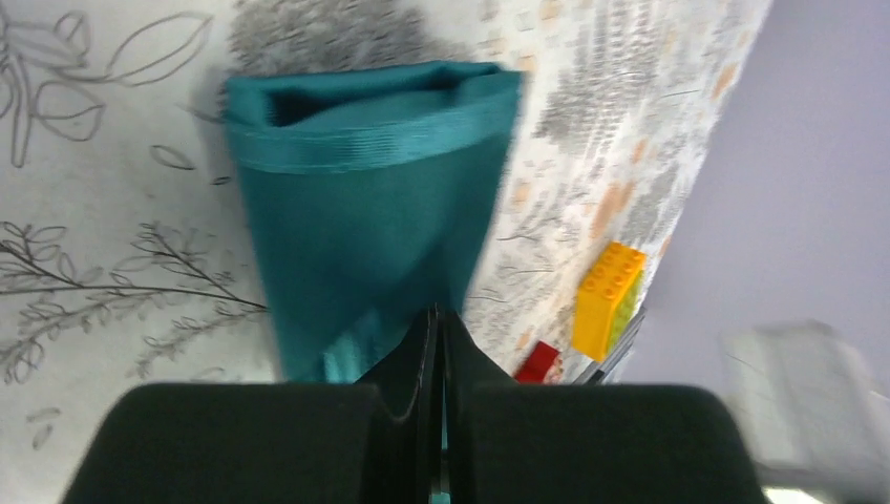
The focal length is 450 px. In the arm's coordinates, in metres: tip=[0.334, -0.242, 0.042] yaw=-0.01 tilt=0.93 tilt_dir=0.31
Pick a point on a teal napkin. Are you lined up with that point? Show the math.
Teal napkin: pixel (368, 147)
Where the gripper would land, going straight down: (383, 282)
Error right in the image: about -0.026 m
Error up in the image: about 0.066 m
Image right, in the arm's axes = (cos(yaw), sin(yaw)) = (cos(-0.01), sin(-0.01)) = (1.000, -0.010)
Image up, in the arm's axes = (-sin(yaw), cos(yaw)) = (0.010, 1.000)
Move = error right * image right + error up * image up = -0.026 * (1.000, -0.010) + 0.066 * (0.010, 1.000) = (-0.025, 0.066) m
Goal = tip + move = (0.334, -0.242) + (-0.025, 0.066) = (0.309, -0.176) m
Distance to move = sqrt((-0.025)^2 + 0.066^2) = 0.071 m
Lined up (within 0.02 m)? 0.071 >= 0.02, so no
